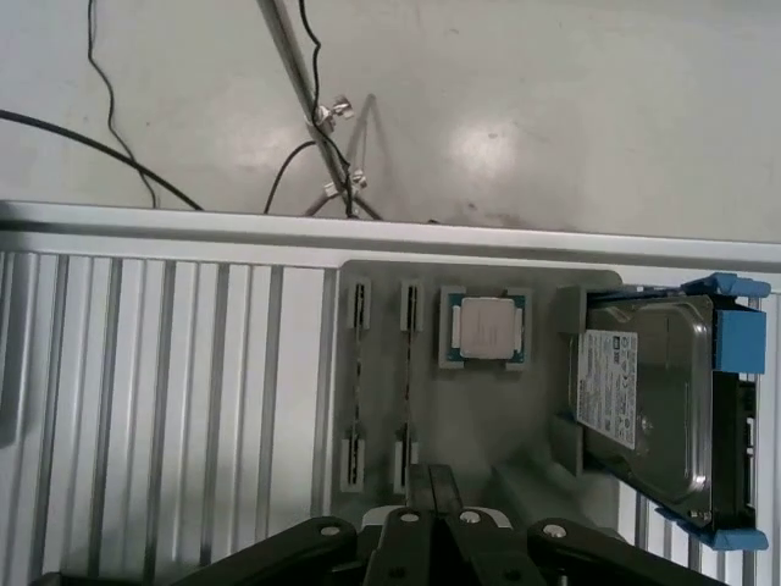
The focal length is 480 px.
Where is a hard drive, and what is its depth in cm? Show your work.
Pixel: (665, 420)
Edge pixels: (662, 297), (662, 504)
Apparent size = 504 − 297 = 207 px
Actual size ≈ 9.9 cm
Depth = focal length × actual size ÷ apparent size = 480 × 9.9 ÷ 207 = 23.0 cm
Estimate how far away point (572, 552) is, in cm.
9.3
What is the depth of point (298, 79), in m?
0.447
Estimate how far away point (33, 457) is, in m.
0.350
